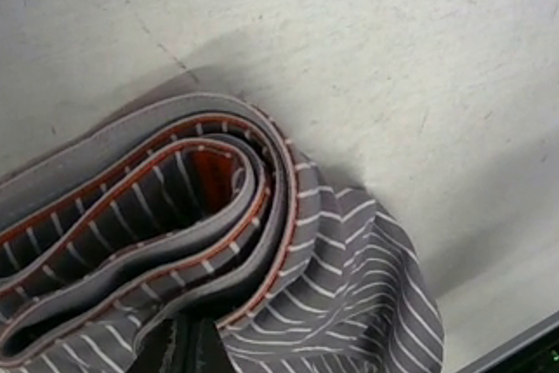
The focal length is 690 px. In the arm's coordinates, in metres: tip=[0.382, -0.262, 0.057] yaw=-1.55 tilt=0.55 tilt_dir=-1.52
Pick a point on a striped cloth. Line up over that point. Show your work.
Striped cloth: pixel (183, 207)
Going straight down, the gripper lands at: (179, 308)
Gap right in the picture ≈ 0.011 m
Gap up in the picture ≈ 0.010 m
Picture right, in the arm's axes = (cos(yaw), sin(yaw)) = (cos(-1.55), sin(-1.55)) = (0.021, -1.000)
Picture up, in the arm's axes = (-sin(yaw), cos(yaw)) = (1.000, 0.021)
Move = gap right × picture right + gap up × picture up = 0.011 × (0.021, -1.000) + 0.010 × (1.000, 0.021) = (0.010, -0.011) m
Target = tip + move = (0.382, -0.262) + (0.010, -0.011) = (0.392, -0.273) m
Length of the move = √(0.010² + (-0.011)²) = 0.015 m
Already lined up (within 0.02 m)? 0.015 < 0.02, so yes
